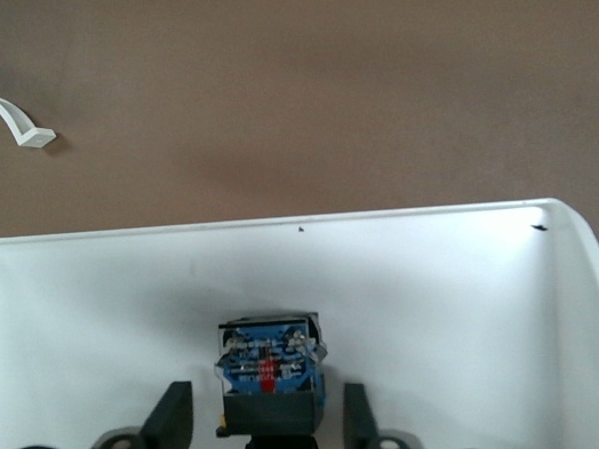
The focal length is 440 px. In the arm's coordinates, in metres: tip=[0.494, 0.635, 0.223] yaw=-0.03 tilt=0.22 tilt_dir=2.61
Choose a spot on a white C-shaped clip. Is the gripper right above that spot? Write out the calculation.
White C-shaped clip: at (40, 138)
Spot straight below the gripper: (269, 404)
Error right in the image ≈ -0.283 m
Error up in the image ≈ 0.164 m
Image right, in the arm's axes = (cos(yaw), sin(yaw)) = (cos(-0.03), sin(-0.03)) = (1.000, -0.030)
Image up, in the arm's axes = (-sin(yaw), cos(yaw)) = (0.030, 1.000)
Move = error right × image right + error up × image up = -0.283 × (1.000, -0.030) + 0.164 × (0.030, 1.000) = (-0.278, 0.172) m
Goal = tip + move = (0.494, 0.635) + (-0.278, 0.172) = (0.216, 0.807) m
Length of the move = √((-0.278)² + 0.172²) = 0.327 m
Lined up (within 0.02 m)? 0.327 ≥ 0.02, so no
